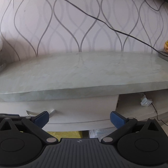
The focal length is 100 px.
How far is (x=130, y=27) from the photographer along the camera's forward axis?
477mm

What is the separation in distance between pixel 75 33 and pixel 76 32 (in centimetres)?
1.3

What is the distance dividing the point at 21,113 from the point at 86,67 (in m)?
0.283

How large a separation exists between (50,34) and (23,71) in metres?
0.265

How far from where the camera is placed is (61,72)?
29.9 centimetres

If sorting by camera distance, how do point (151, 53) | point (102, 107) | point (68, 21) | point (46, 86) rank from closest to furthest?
point (46, 86) → point (102, 107) → point (68, 21) → point (151, 53)

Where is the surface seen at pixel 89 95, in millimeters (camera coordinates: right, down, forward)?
(14, 27, 232)

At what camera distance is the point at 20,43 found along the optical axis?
46.5 centimetres

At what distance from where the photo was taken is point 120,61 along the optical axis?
1.256 ft

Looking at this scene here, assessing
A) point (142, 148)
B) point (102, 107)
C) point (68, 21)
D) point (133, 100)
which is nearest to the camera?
point (142, 148)

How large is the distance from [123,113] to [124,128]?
270 mm

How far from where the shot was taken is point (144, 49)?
0.551 metres

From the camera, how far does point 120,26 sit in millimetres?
475

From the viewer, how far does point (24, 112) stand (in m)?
0.272

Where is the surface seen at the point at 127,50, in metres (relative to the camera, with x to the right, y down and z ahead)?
(0.284, -0.215, 0.554)

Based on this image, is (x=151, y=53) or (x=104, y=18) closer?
(x=104, y=18)

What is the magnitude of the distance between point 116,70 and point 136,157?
0.943 feet

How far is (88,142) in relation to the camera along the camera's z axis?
54 mm

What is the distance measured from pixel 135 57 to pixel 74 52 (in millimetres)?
338

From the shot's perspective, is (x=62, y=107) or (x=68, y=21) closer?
(x=62, y=107)

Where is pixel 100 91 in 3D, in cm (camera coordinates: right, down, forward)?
(4.0, 1.7, 23.0)

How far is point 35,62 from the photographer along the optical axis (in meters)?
0.441

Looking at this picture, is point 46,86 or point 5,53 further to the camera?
point 5,53
